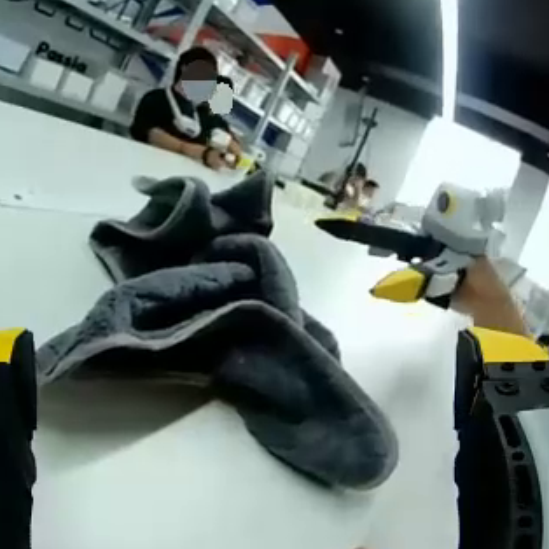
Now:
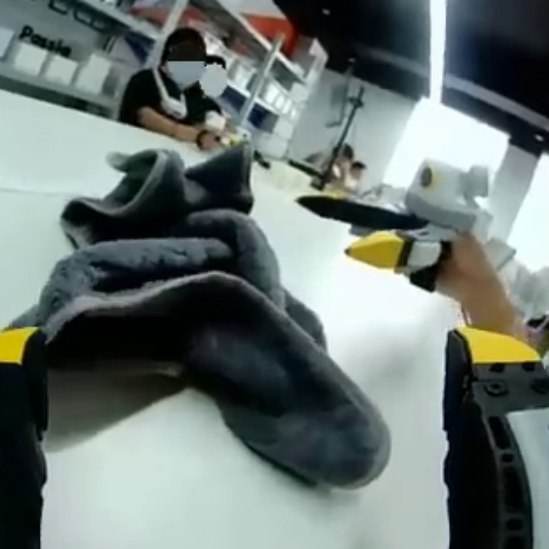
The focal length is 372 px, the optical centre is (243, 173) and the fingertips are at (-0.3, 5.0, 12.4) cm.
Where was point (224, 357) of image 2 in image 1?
[250, 372]
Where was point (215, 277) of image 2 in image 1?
[246, 304]
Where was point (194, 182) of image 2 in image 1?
[219, 208]
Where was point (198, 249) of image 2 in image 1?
[226, 274]
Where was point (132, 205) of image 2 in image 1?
[161, 229]
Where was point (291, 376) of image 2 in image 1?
[310, 389]
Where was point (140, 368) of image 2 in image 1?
[170, 378]
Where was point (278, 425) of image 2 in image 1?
[298, 432]
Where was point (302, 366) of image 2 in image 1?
[321, 378]
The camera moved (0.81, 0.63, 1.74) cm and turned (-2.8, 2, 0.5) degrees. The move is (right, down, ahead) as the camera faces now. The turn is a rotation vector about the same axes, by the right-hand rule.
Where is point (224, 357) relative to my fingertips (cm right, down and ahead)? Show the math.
Same point in image 1: (250, 372)
Lens distortion: too large to triangulate
Depth ~ 19.1 cm
Right of the camera ~ -1.0 cm
Down from the camera ~ 10.4 cm
Offset = (right, down, depth) - fingertips = (-1.0, 10.4, 19.1) - (-0.3, 5.0, 12.4) = (-0.7, 5.4, 6.7) cm
Is that point where the fingertips would close? no
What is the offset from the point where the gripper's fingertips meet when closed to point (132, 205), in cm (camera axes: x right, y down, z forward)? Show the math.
Same point in image 1: (161, 229)
Lens distortion: too large to triangulate
Depth ~ 28.3 cm
Right of the camera ~ -8.7 cm
Down from the camera ~ 2.5 cm
Offset = (right, down, depth) - fingertips = (-8.7, 2.5, 28.3) - (-0.3, 5.0, 12.4) = (-8.4, -2.5, 15.9) cm
Is that point where the fingertips would close? no
